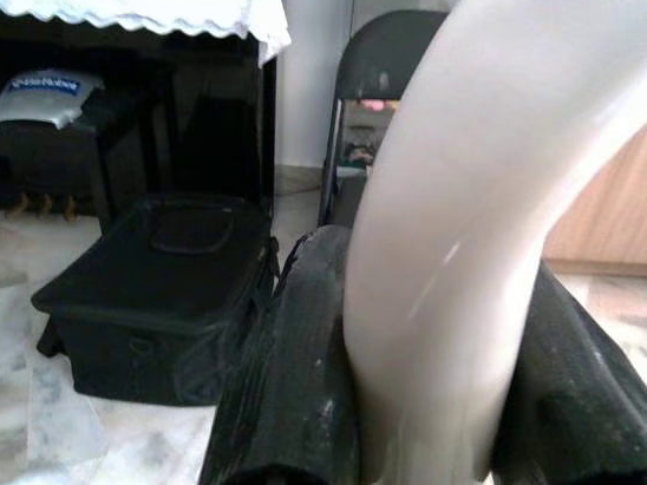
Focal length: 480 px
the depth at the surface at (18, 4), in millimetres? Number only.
897
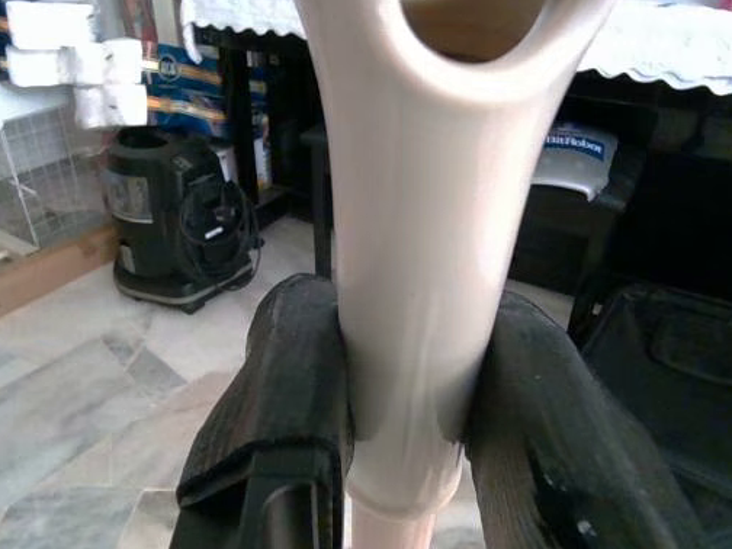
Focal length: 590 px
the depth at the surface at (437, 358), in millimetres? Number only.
75
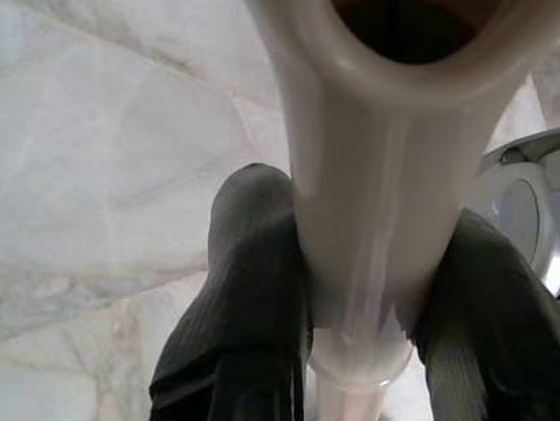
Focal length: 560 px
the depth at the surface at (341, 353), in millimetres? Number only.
94
